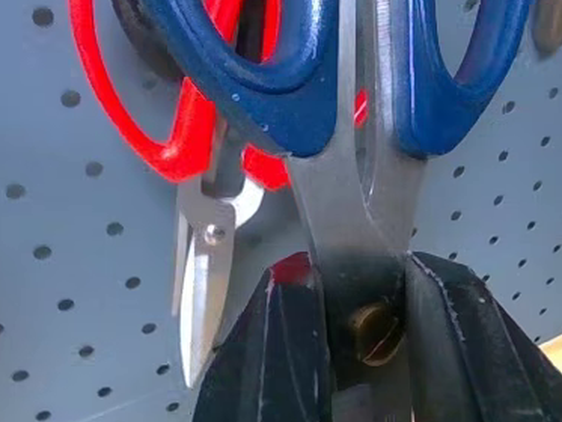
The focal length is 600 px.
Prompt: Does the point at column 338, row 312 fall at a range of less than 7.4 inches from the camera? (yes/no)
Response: yes

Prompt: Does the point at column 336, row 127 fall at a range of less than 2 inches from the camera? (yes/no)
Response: no

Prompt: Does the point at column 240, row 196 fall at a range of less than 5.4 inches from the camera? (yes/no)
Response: no

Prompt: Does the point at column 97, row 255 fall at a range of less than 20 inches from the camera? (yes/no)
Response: yes

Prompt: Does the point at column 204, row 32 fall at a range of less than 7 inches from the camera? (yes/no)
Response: yes

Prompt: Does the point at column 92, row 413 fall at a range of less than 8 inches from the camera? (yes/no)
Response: no

